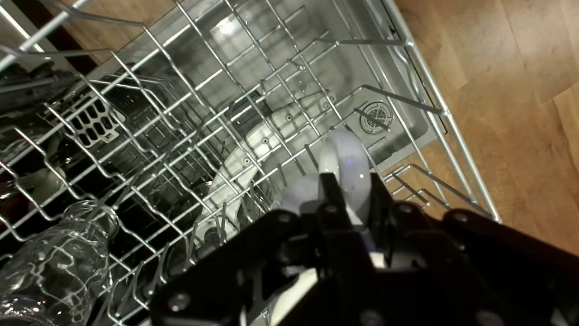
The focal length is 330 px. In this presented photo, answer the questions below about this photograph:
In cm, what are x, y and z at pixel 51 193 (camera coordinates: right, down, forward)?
(-36.9, 4.5, 51.2)

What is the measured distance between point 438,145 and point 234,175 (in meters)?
0.87

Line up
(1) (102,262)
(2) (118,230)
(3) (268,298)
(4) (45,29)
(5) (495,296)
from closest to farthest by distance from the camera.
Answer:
(5) (495,296) < (3) (268,298) < (4) (45,29) < (1) (102,262) < (2) (118,230)

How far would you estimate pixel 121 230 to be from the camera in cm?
40.4

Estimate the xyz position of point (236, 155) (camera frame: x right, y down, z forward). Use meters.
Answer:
(-0.069, -0.011, 0.416)

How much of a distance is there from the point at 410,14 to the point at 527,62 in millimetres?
417

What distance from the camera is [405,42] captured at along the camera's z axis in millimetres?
219

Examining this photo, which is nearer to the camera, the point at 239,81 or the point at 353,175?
the point at 353,175

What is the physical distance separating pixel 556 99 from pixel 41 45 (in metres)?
1.43

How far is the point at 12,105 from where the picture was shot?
0.27m

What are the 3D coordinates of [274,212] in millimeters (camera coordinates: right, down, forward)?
(-6, 18, 123)

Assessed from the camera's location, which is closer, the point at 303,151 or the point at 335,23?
the point at 303,151

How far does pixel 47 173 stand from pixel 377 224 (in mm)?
572

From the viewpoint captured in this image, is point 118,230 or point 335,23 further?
point 335,23

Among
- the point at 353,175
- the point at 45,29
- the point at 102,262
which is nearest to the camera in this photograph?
the point at 353,175

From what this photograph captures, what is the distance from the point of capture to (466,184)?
0.993 feet

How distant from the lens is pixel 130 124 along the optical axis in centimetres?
56.0

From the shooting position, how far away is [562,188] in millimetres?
1204

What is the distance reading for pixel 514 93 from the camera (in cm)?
104.9

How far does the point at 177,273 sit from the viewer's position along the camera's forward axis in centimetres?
40.8

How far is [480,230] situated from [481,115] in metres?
1.10

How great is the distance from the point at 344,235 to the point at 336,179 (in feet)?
0.19

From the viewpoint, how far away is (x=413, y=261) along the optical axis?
0.10 meters
